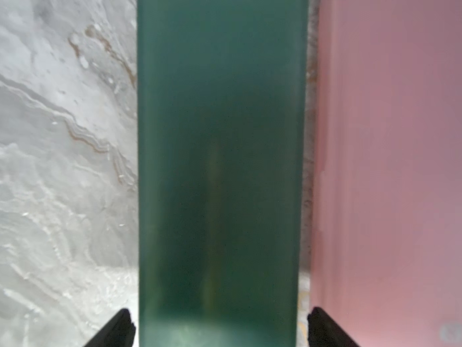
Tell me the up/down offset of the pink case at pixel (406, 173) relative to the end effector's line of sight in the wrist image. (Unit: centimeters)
Up: 4.8 cm.
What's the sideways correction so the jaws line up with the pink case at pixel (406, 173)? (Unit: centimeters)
Right: 9.1 cm.
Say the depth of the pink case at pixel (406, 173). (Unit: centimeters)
11.2 cm.
